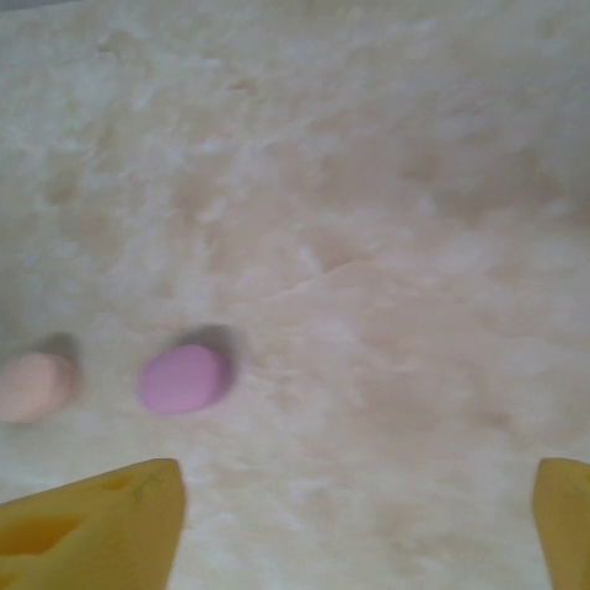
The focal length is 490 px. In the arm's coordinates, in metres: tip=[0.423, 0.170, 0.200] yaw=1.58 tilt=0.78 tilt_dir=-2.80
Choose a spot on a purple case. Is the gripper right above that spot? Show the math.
Purple case: pixel (183, 376)
Going straight down, the gripper lands at: (462, 453)
Gap right in the image ≈ -0.165 m
Gap up in the image ≈ 0.046 m
Image right, in the arm's axes = (cos(yaw), sin(yaw)) = (cos(1.58), sin(1.58)) = (-0.009, 1.000)
Image up, in the arm's axes = (-sin(yaw), cos(yaw)) = (-1.000, -0.009)
Move = gap right * image right + gap up * image up = -0.165 * (-0.009, 1.000) + 0.046 * (-1.000, -0.009) = (-0.045, -0.165) m
Goal = tip + move = (0.423, 0.170) + (-0.045, -0.165) = (0.378, 0.005) m
Distance to move = sqrt((-0.045)^2 + (-0.165)^2) = 0.171 m
Lined up (within 0.02 m)? 0.171 >= 0.02, so no
